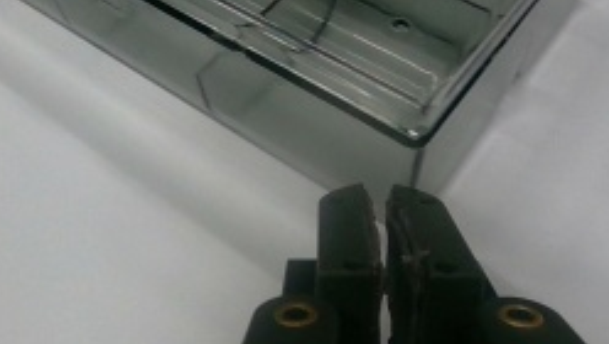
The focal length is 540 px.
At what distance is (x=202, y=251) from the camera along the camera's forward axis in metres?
0.14

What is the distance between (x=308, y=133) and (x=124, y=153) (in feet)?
0.21

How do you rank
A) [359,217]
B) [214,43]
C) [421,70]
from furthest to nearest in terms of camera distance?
[421,70] > [214,43] > [359,217]

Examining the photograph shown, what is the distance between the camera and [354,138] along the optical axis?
0.345 feet

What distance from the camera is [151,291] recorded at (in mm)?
134

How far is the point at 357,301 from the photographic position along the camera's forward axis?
0.07 m

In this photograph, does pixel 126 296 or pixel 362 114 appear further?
pixel 126 296

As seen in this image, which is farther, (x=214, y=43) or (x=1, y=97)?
(x=1, y=97)

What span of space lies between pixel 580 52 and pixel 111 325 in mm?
161

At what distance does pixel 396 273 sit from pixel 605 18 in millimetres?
146

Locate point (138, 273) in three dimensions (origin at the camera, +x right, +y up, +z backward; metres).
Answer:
(-0.042, -0.026, -0.137)

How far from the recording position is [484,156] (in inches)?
5.94

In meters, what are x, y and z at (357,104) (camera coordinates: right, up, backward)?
(0.010, 0.013, -0.102)

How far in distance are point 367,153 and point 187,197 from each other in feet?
0.23

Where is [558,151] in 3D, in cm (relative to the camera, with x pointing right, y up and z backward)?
(7.3, 0.6, -15.1)

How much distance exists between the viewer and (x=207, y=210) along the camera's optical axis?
146mm

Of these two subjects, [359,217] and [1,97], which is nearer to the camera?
[359,217]

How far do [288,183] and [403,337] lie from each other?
0.08m

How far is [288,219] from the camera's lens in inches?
5.64

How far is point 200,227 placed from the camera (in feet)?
0.47

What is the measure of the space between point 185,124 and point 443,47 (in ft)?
0.27

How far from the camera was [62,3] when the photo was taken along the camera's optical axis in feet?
0.54

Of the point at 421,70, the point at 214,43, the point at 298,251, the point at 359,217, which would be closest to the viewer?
the point at 359,217
